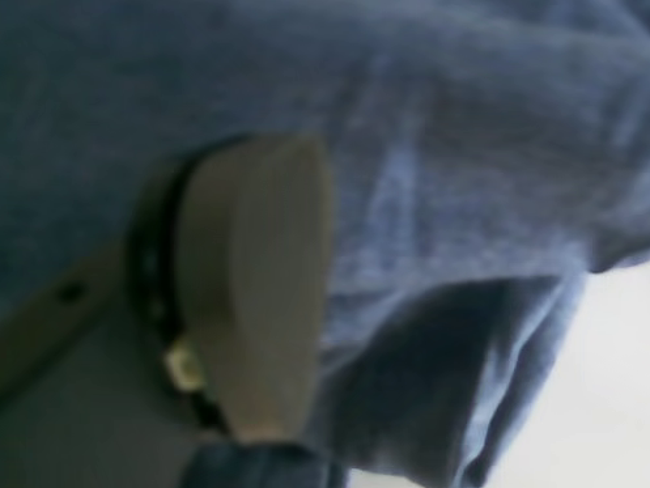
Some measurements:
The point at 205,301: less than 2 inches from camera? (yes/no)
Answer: No
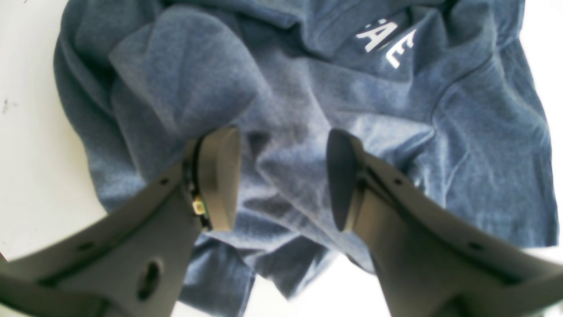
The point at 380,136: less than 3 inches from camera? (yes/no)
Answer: No
